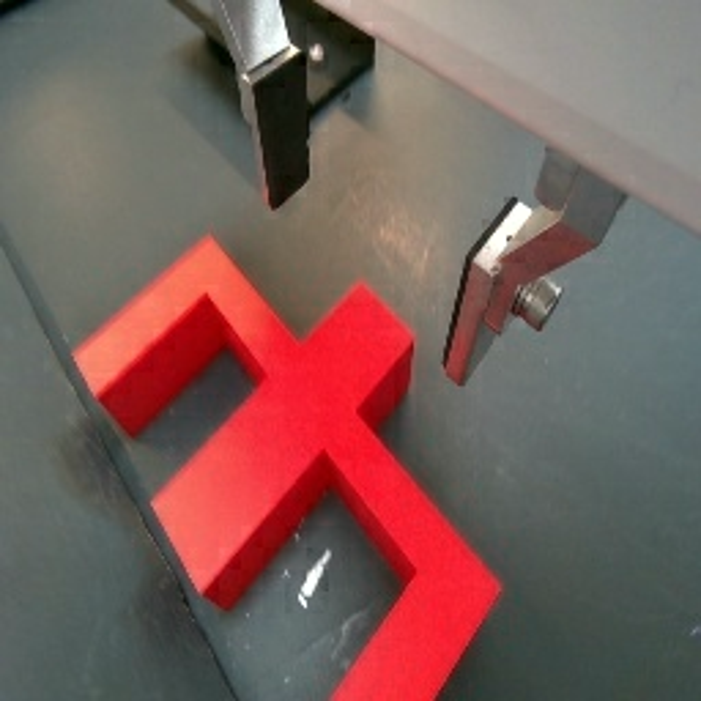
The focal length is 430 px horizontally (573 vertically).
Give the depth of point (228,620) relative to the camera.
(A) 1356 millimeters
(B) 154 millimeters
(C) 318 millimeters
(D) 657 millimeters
(B)
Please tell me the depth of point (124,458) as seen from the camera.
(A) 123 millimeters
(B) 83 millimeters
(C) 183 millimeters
(C)
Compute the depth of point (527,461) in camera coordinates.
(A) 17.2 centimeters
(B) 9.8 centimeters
(A)
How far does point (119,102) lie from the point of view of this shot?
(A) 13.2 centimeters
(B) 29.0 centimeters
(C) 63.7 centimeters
(B)
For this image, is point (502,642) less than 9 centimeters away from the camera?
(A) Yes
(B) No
(B)
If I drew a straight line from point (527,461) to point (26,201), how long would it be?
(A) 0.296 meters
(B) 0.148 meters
(A)
